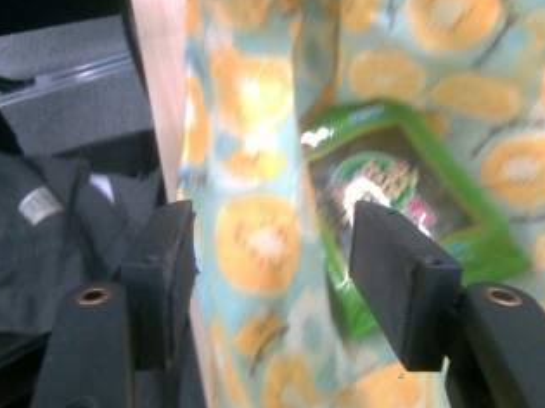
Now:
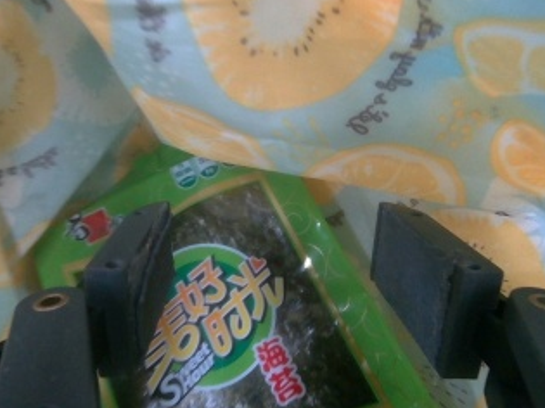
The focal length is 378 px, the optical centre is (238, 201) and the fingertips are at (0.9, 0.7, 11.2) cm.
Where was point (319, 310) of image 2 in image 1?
[441, 185]
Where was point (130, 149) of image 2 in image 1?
[320, 103]
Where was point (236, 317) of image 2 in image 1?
[391, 187]
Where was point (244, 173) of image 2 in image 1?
[391, 119]
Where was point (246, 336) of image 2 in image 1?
[399, 196]
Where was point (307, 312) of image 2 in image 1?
[434, 184]
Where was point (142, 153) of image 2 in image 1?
[329, 107]
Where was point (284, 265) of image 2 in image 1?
[418, 162]
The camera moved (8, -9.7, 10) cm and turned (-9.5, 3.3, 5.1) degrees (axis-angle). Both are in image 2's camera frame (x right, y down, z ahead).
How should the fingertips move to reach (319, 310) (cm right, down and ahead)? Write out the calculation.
In image 1: (441, 185)
Lens distortion: small
Corrected for the turn = (441, 185) rotated by (9.5, -3.3, -5.1) degrees = (413, 105)
Shift in y = 105 − 310 = -205 px
Pixels from centre = 105 − 201 = -96 px
Depth = (focal length × move down − pixels from centre × move ahead) / shift = (378 × (-9.7) − (-96) × 10) / (-205) = (-3666.6 − (-960)) / (-205) = -2706.6 / (-205) = 13.2 cm
Right of the camera = (x − centre x) × depth / focal length = (319 − 238) × 13.2 / 378 = 2.8 cm
Down from the camera = (y − centre y) × depth / focal length = (310 − 201) × 13.2 / 378 = 3.8 cm
Offset = (right, down, depth) − fingertips = (2.8, 3.8, 13.2) − (0.9, 0.7, 11.2) = (1.9, 3.1, 2.0) cm
Between the fingers? no
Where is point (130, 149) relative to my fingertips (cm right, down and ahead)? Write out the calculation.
In image 1: (320, 103)
Lens distortion: small
Corrected for the turn = (320, 103) rotated by (9.5, -3.3, -5.1) degrees = (289, 27)
Shift in x = 289 − 130 = 159 px
Pixels from centre = 289 − 238 = 51 px
Depth = (focal length × move right − pixels from centre × move ahead) / shift = (378 × 8 − 51 × 10) / 159 = (3024 − 510) / 159 = 2514 / 159 = 15.8 cm
Right of the camera = (x − centre x) × depth / focal length = (130 − 238) × 15.8 / 378 = -4.5 cm
Down from the camera = (y − centre y) × depth / focal length = (149 − 201) × 15.8 / 378 = -2.2 cm
Offset = (right, down, depth) − fingertips = (-4.5, -2.2, 15.8) − (0.9, 0.7, 11.2) = (-5.4, -2.9, 4.6) cm
Between the fingers? no
